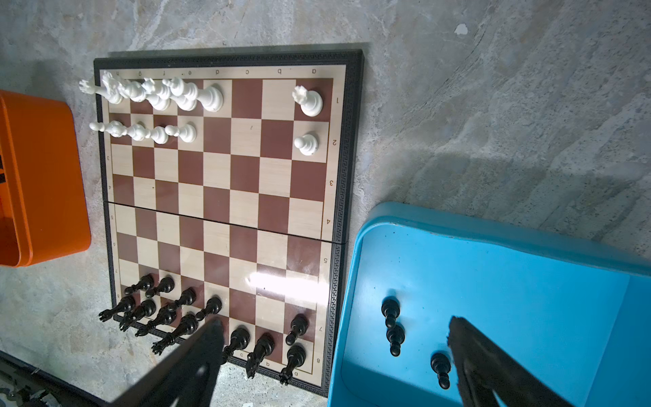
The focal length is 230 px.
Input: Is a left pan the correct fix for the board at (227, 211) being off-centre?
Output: yes
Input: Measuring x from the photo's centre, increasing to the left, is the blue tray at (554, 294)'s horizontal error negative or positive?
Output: negative
